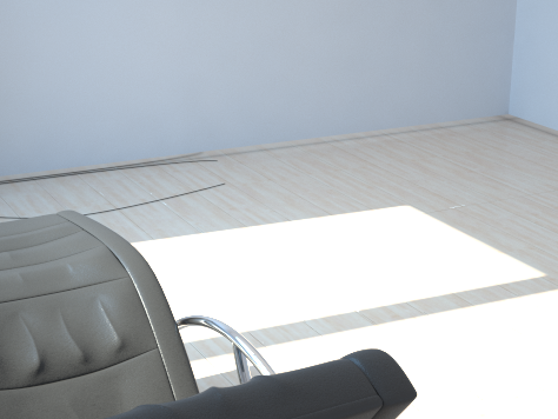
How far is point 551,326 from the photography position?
14.4ft

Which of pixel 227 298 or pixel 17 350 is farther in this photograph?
pixel 227 298

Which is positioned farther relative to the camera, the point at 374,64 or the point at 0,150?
the point at 374,64

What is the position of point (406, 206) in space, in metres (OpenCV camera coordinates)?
(0.73, -0.02, 5.96)

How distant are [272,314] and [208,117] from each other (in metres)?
2.57

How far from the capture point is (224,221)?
571cm

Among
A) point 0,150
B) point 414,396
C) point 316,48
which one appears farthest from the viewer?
point 316,48

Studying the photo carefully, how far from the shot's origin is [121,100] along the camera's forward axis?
655 centimetres

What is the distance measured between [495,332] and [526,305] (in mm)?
345

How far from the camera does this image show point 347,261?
5134 millimetres

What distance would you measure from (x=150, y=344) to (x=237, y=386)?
115cm

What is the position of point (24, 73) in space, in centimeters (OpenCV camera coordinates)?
(-145, -78, 625)

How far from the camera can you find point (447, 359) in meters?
4.11

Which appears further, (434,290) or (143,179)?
(143,179)

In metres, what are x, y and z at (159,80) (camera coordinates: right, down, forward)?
(-0.73, -0.80, 6.63)

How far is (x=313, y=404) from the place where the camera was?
1.92 meters

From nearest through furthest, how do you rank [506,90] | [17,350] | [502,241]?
1. [17,350]
2. [502,241]
3. [506,90]

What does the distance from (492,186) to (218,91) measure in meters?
1.87

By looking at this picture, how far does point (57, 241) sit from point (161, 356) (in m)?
0.60

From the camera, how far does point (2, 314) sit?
9.93 feet

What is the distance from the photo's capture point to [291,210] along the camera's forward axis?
589 centimetres

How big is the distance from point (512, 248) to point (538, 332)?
1.02m

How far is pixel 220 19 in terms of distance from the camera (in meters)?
6.70
